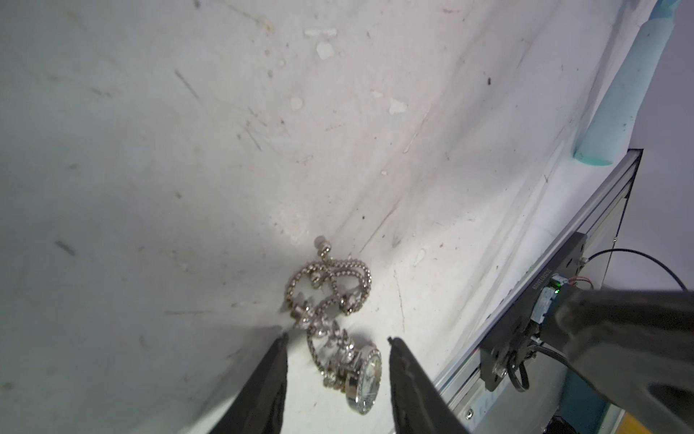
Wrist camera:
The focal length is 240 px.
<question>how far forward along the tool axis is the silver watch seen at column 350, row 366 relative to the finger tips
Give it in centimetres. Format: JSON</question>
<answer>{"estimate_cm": 0.6}</answer>
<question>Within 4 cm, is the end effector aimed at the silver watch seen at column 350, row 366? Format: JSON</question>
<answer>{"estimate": true}</answer>
